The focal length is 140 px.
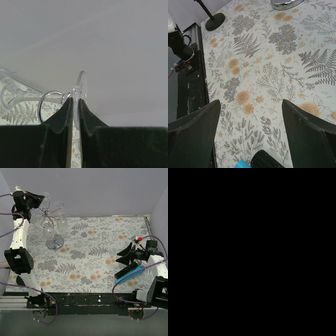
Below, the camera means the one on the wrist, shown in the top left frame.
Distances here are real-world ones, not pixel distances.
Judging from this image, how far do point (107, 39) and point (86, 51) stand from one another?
70 mm

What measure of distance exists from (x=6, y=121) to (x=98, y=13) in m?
0.428

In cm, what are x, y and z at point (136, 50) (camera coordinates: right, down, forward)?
(14.5, -9.3, 38.8)

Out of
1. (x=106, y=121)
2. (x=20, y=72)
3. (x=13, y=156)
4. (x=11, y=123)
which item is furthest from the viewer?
(x=106, y=121)

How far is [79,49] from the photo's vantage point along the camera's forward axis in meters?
0.383

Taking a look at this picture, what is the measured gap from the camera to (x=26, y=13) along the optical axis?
0.278 metres

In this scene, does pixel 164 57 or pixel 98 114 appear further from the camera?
pixel 98 114

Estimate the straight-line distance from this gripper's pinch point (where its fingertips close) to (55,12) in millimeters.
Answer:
217

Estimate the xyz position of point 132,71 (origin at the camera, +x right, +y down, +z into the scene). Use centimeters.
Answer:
(17.1, -4.5, 48.9)

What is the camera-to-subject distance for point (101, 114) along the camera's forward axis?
41.80 inches

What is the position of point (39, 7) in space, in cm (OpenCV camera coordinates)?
(-8.9, -15.2, 26.7)

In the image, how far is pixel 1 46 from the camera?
363 millimetres

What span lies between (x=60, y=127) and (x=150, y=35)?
0.345 meters

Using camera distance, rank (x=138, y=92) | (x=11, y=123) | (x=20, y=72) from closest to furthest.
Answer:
(x=11, y=123), (x=20, y=72), (x=138, y=92)

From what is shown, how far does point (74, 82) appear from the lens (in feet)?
1.856

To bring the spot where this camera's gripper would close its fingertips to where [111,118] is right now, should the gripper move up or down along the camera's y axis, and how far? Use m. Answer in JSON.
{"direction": "down", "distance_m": 0.233}

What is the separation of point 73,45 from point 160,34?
216 millimetres

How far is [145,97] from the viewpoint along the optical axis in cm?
71.3

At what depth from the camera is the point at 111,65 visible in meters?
0.459

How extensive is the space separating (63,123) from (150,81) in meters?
0.545

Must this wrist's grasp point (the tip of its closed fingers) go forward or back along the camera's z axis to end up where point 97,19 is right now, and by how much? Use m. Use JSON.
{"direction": "forward", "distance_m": 0.147}

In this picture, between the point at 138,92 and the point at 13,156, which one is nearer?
the point at 13,156

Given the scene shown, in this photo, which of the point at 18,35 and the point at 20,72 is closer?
the point at 18,35

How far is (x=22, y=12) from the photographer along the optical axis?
27.6 centimetres

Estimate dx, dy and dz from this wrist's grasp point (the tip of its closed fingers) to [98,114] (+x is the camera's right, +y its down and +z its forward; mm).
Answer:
(120, 220, 914)

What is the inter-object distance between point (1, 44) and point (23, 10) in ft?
0.453

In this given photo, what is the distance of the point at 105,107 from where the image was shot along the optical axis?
894mm
